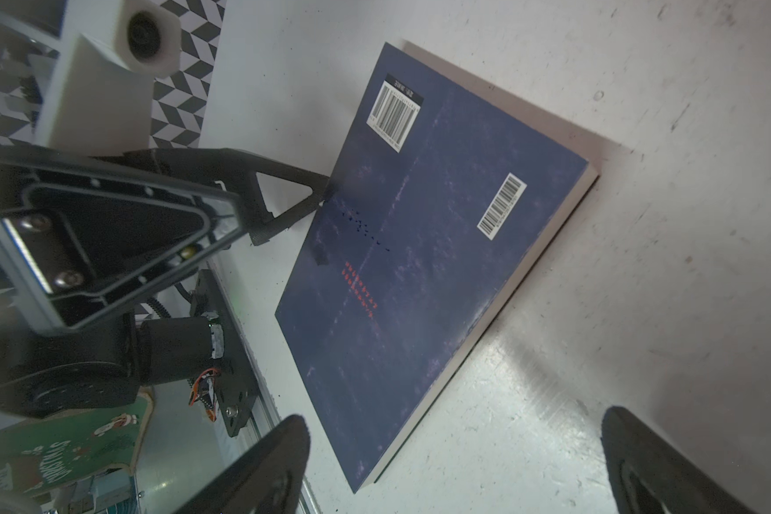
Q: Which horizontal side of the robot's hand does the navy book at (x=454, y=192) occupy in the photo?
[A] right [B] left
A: A
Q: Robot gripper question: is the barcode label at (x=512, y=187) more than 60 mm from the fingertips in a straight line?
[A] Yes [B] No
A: A
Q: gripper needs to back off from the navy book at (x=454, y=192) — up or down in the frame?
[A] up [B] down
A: B
